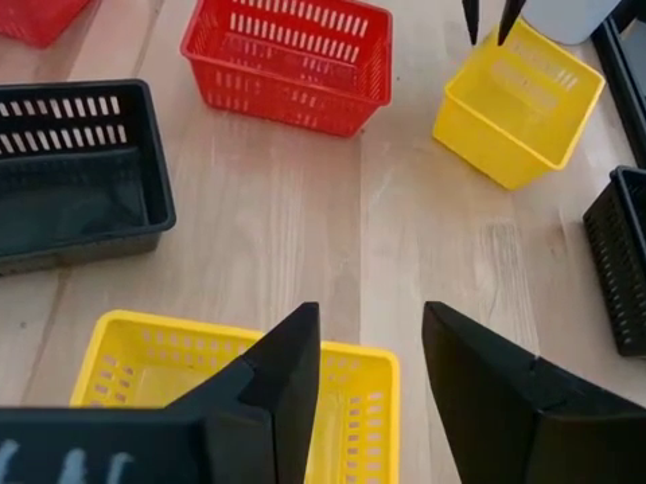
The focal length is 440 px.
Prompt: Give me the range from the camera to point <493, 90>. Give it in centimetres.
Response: 43.9 cm

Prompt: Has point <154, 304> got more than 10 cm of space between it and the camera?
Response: Yes

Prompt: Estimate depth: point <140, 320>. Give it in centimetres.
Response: 20.3 cm

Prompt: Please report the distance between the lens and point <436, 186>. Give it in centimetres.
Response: 36.4 cm

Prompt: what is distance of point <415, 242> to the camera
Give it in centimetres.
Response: 33.3 cm

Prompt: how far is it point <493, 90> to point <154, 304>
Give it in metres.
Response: 0.377 m

